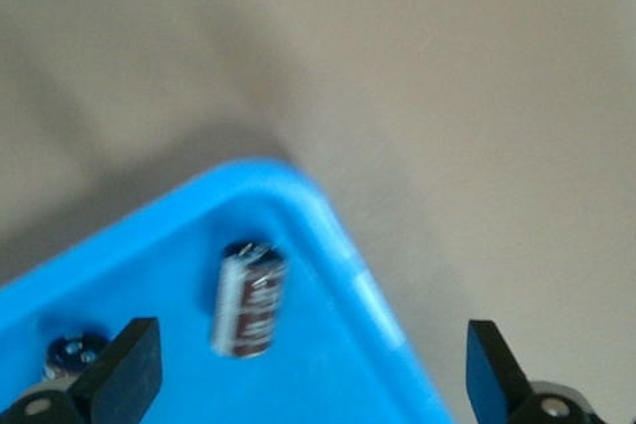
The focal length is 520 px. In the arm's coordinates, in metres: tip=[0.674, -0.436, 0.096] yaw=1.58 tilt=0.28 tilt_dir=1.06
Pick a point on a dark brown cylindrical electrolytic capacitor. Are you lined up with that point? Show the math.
Dark brown cylindrical electrolytic capacitor: pixel (254, 267)
Spot straight below the gripper: (280, 246)
Error right in the picture ≈ -0.013 m
Error up in the picture ≈ -0.003 m
Picture right, in the arm's axes = (cos(yaw), sin(yaw)) = (cos(1.58), sin(1.58)) = (-0.009, 1.000)
Picture up, in the arm's axes = (-sin(yaw), cos(yaw)) = (-1.000, -0.009)
Move = error right × picture right + error up × picture up = -0.013 × (-0.009, 1.000) + (-0.003) × (-1.000, -0.009) = (0.003, -0.013) m
New position = tip + move = (0.674, -0.436) + (0.003, -0.013) = (0.677, -0.449) m
Distance to move = √(0.003² + (-0.013)²) = 0.013 m
Lined up (within 0.02 m)? 0.013 < 0.02, so yes
